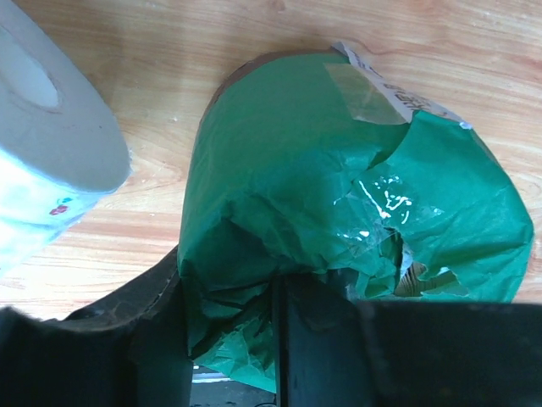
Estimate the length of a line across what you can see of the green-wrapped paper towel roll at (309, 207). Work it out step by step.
True size ≈ 9.4 cm
Opposite edges: (179, 258), (481, 142)
Apparent size = √((481 - 179)² + (258 - 142)²) = 324 px
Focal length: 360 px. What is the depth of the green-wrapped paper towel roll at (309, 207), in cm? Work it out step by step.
Distance from the camera = focal length × true size / apparent size = 360 × 9.4 / 324 = 10.4 cm
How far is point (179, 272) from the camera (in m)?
0.105
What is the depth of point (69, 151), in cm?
11.8
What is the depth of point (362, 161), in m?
0.095
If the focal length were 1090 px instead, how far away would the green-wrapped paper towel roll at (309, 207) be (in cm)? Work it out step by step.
Distance from the camera = focal length × true size / apparent size = 1090 × 9.4 / 324 = 31.6 cm
